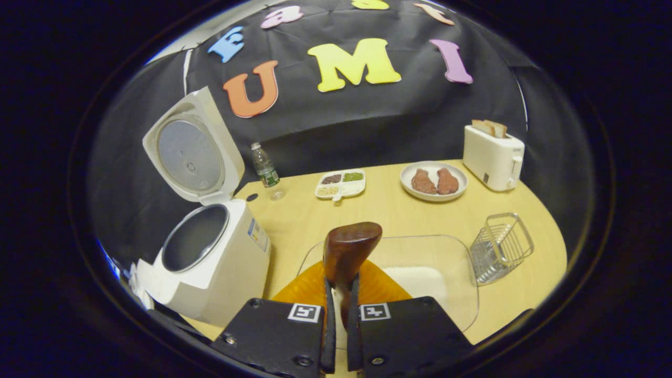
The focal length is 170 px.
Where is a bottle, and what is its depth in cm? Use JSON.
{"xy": [264, 168], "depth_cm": 50.3}
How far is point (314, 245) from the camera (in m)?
0.348
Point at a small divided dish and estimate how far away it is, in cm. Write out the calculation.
Pixel: (342, 182)
Edges: (315, 188), (365, 182)
Apparent size = sqrt((365 - 315)^2 + (188 - 182)^2) = 50 px
Real size: about 16.5 cm
Depth = focal length * real size / apparent size = 170 * 16.5 / 50 = 56.1 cm
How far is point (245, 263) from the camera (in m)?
0.213
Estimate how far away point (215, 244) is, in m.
0.183
